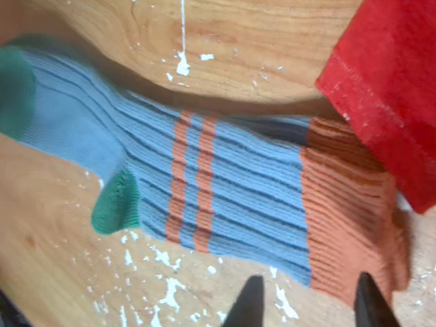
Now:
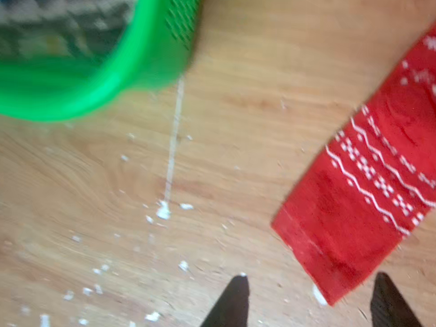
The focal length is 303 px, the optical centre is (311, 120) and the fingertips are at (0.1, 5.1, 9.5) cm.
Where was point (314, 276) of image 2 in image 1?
[390, 164]
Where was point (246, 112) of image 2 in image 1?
out of view
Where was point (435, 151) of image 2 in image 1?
out of view
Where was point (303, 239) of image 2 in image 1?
[368, 101]
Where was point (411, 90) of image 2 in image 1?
out of view
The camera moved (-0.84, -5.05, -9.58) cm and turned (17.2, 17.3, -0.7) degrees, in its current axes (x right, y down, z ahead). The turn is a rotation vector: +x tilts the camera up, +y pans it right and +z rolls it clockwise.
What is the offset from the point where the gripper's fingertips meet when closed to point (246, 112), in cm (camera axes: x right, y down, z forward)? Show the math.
In image 1: out of view, so can't triangulate
Depth by eye ≈ 24.7 cm
Right of the camera = (x − centre x) × depth / focal length = (246 − 311) × 24.7 / 303 = -5.3 cm
Down from the camera = (y − centre y) × depth / focal length = (112 − 120) × 24.7 / 303 = -0.7 cm
From the fingertips = (right, down, depth) − fingertips = (-5.3, -0.7, 24.7) − (0.1, 5.1, 9.5) = (-5.4, -5.8, 15.2) cm
Between the fingers? no
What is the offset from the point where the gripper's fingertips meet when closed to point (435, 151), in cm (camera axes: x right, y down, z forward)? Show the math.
In image 1: out of view, so can't triangulate
Depth by eye ≈ 21.0 cm
Right of the camera = (x − centre x) × depth / focal length = (435 − 311) × 21.0 / 303 = 8.6 cm
Down from the camera = (y − centre y) × depth / focal length = (151 − 120) × 21.0 / 303 = 2.1 cm
From the fingertips = (right, down, depth) − fingertips = (8.6, 2.1, 21.0) − (0.1, 5.1, 9.5) = (8.5, -3.0, 11.5) cm
Between the fingers? no
